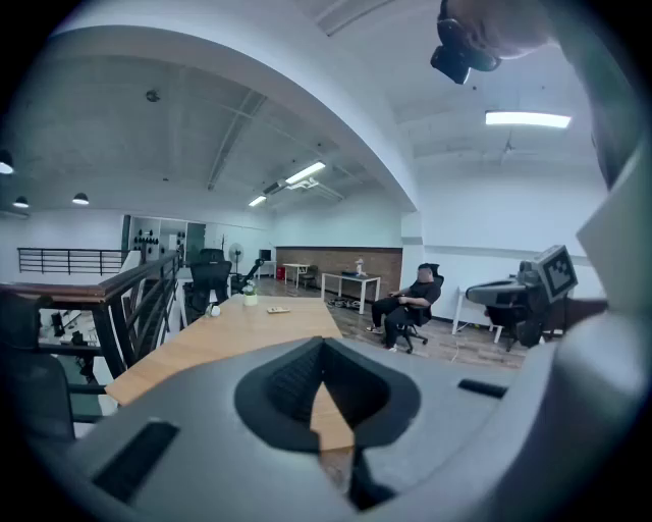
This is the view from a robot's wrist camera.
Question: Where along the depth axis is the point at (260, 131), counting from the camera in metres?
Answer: About 2.2 metres.

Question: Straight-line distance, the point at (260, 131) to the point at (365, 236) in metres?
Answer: About 3.1 metres.

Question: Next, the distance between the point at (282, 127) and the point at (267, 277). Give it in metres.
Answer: About 4.9 metres.

